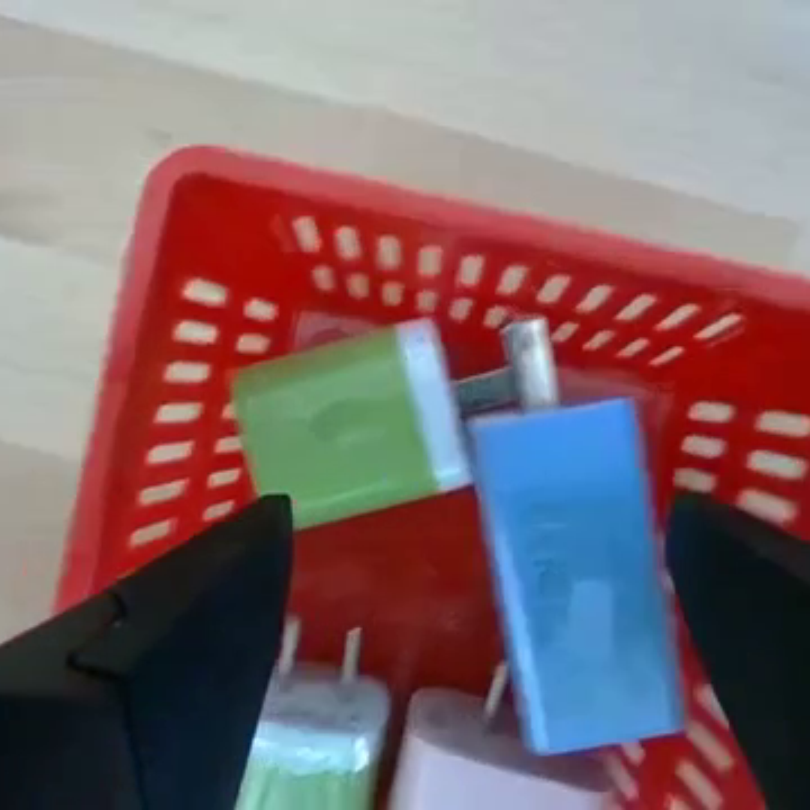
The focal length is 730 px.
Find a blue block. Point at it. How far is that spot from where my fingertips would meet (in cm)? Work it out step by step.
Where the fingertips would meet: pixel (492, 527), depth ≈ 10.9 cm
Blue block: pixel (561, 464), depth ≈ 11.3 cm
Ahead = object depth - fingertip depth = 11.3 - 10.9 = 0.4 cm
Right of the fingertips ≈ 1.1 cm
Down from the fingertips ≈ -0.9 cm
Total distance = √(ahead² + right² + down²) = √(0.4² + 1.1² + (-0.9)²) = 1.5 cm
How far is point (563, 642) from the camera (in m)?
0.114
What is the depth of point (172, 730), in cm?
6.7
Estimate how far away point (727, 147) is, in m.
0.159
